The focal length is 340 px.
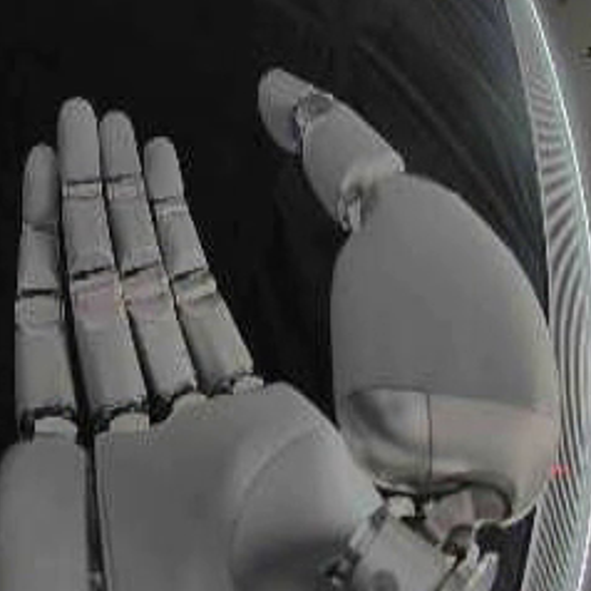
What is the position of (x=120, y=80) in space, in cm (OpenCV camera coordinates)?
(-23.9, -22.6, 37.5)

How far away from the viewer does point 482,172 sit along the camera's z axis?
90.2 cm

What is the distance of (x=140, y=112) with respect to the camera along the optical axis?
0.40 meters

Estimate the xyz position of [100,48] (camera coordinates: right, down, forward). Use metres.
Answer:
(-0.267, -0.259, 0.352)

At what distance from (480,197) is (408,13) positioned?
46.3 cm

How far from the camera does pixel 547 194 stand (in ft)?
3.86

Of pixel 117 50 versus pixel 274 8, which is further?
pixel 274 8

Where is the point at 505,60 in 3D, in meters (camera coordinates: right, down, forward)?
(0.895, -0.713, 1.094)

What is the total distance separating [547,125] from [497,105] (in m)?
0.39

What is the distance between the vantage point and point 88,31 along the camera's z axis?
34.2cm

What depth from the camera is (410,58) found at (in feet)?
2.39

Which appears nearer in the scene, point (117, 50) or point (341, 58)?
point (117, 50)

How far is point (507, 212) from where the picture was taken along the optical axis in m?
0.99

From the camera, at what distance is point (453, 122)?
81.9 centimetres

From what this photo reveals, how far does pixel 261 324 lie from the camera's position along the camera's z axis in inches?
20.83

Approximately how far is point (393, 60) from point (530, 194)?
833mm

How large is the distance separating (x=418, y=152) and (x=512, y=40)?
3.560 feet

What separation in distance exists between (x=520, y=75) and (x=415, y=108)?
958mm

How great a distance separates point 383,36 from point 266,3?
32.1 cm

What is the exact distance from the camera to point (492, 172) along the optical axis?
940 mm
